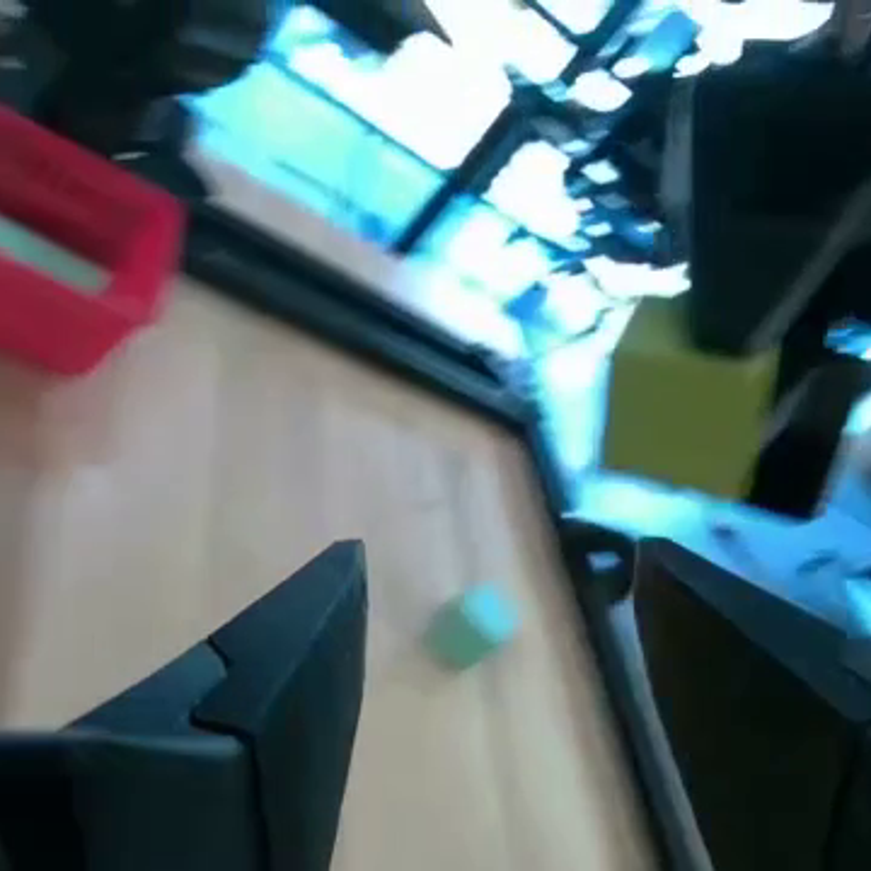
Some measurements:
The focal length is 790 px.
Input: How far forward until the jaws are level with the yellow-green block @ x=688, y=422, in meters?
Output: The yellow-green block @ x=688, y=422 lies ahead of the gripper tips, along the gripper axis, by 0.051m.
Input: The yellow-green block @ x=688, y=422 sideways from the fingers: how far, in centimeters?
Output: The sideways correction needed to align the end effector with the yellow-green block @ x=688, y=422 is 3.9cm to the right.
